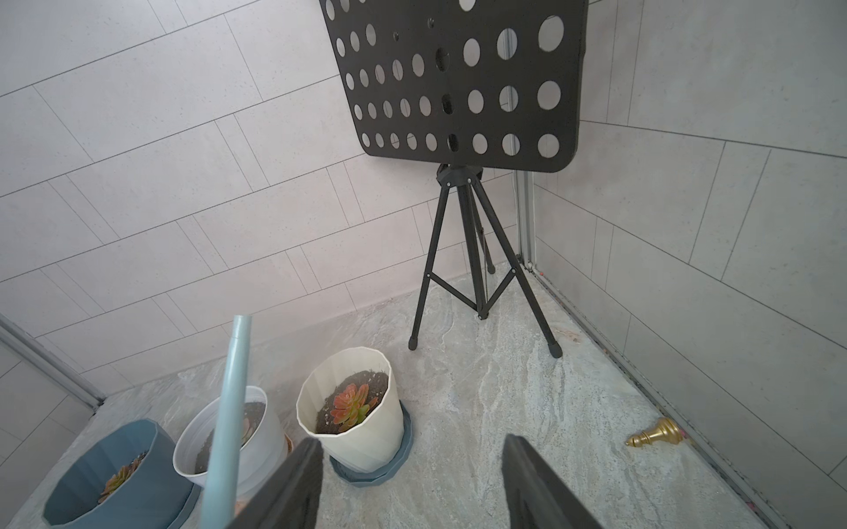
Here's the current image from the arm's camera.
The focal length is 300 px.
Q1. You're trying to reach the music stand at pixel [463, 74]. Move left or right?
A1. right

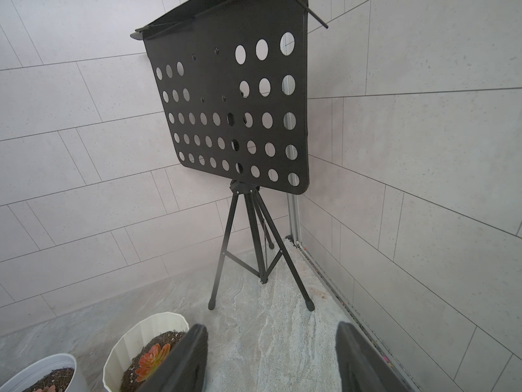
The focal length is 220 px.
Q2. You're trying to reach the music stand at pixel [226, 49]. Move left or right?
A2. left

